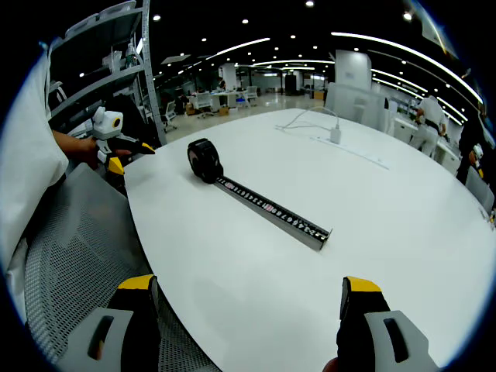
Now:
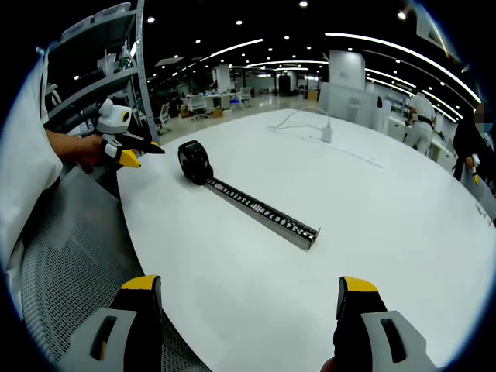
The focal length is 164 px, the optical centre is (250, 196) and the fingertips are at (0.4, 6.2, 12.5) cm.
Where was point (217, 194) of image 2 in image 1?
[227, 193]
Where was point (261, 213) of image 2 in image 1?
[273, 213]
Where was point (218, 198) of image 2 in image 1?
[228, 196]
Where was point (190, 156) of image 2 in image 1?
[200, 154]
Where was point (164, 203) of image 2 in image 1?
[171, 201]
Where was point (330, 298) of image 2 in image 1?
[335, 299]
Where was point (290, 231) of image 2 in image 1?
[302, 231]
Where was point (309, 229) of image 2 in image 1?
[321, 230]
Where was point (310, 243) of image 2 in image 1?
[322, 244]
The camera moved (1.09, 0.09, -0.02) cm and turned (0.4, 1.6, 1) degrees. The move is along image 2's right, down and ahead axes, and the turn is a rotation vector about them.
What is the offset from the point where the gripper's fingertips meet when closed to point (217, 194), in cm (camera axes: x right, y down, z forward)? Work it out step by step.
Same point in image 1: (227, 193)
Lens distortion: small
Corrected for the turn = (227, 193) rotated by (-0.4, -1.6, -1) degrees = (222, 195)
Shift in x = 222 − 217 = 5 px, too small to triangulate
Depth by eye ≈ 29.9 cm
Right of the camera = (x − centre x) × depth / focal length = (217 − 250) × 29.9 / 164 = -6.0 cm
Down from the camera = (y − centre y) × depth / focal length = (194 − 196) × 29.9 / 164 = -0.4 cm
From the fingertips = (right, down, depth) − fingertips = (-6.0, -0.4, 29.9) − (0.4, 6.2, 12.5) = (-6.4, -6.6, 17.4) cm
Would closing now pinch that exact spot? no
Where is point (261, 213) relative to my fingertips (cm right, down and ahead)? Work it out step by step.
Same point in image 1: (273, 213)
Lens distortion: small
Corrected for the turn = (273, 213) rotated by (-0.4, -1.6, -1) degrees = (269, 214)
Shift in x = 269 − 261 = 8 px, too small to triangulate
Depth by eye ≈ 24.6 cm
Right of the camera = (x − centre x) × depth / focal length = (261 − 250) × 24.6 / 164 = 1.7 cm
Down from the camera = (y − centre y) × depth / focal length = (213 − 196) × 24.6 / 164 = 2.6 cm
From the fingertips = (right, down, depth) − fingertips = (1.7, 2.6, 24.6) − (0.4, 6.2, 12.5) = (1.3, -3.6, 12.1) cm
Would closing now pinch that exact spot? no
